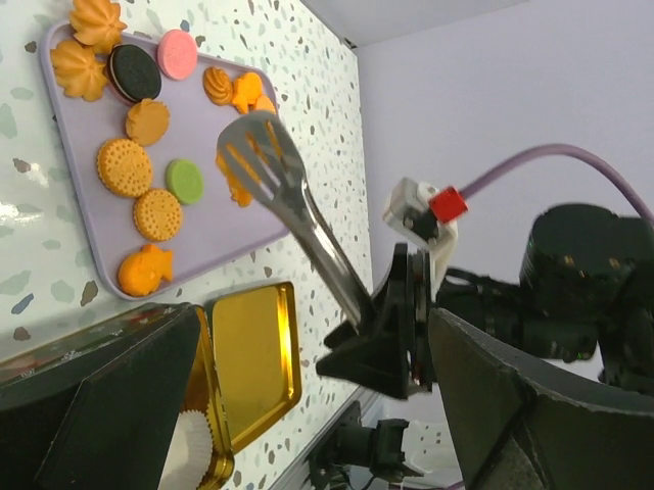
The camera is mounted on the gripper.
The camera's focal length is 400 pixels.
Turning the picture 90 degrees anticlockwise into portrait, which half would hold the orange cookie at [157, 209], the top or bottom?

bottom

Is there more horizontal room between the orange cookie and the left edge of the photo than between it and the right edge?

no

